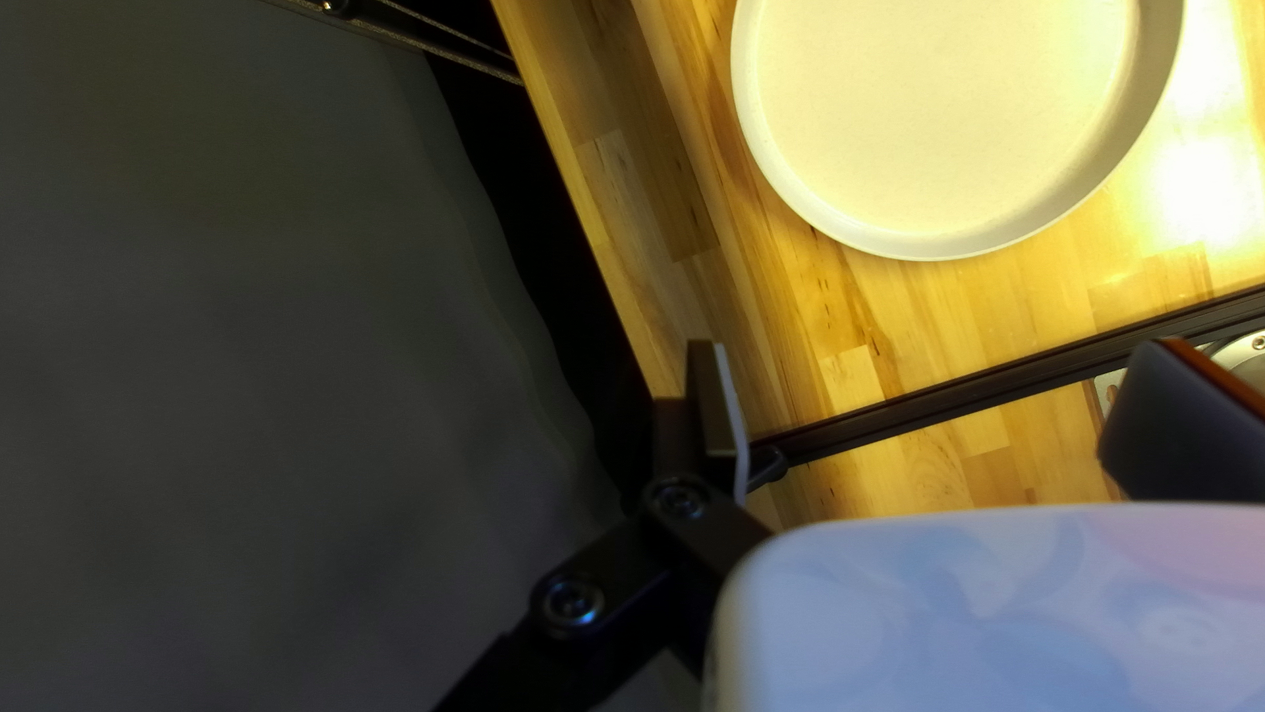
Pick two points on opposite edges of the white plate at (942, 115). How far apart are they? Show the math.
Actual size ≈ 22.7 cm
Opposite edges: (742, 130), (1141, 130)
Apparent size = 1141 - 742 = 399 px
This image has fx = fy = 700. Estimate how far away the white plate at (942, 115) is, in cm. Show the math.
Distance from the camera = focal length · actual size / apparent size = 700 · 22.7 / 399 = 39.8 cm
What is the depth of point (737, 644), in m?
0.07
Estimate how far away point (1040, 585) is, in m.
0.07
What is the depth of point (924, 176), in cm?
44.2
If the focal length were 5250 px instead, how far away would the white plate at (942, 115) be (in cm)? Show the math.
Distance from the camera = focal length · actual size / apparent size = 5250 · 22.7 / 399 = 298.7 cm
